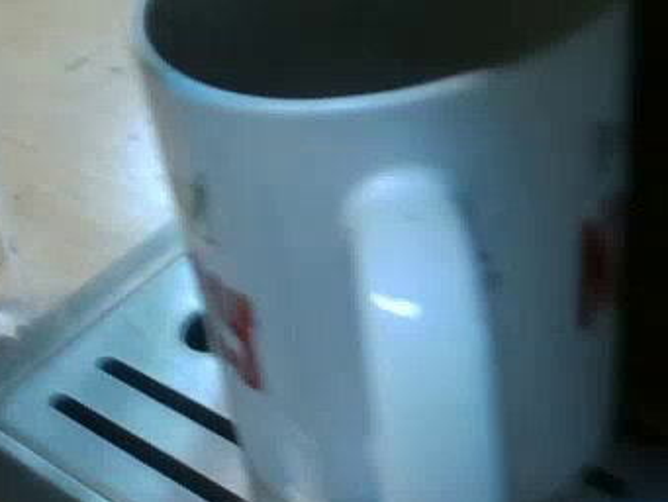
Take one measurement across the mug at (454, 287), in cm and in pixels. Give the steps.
Real size ~ 7.2 cm
Endpoints: (200, 287), (614, 287)
Size in pixels = 614 - 200 = 414 px
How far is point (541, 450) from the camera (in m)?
0.224
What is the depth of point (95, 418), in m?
0.277
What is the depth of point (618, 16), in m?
0.181
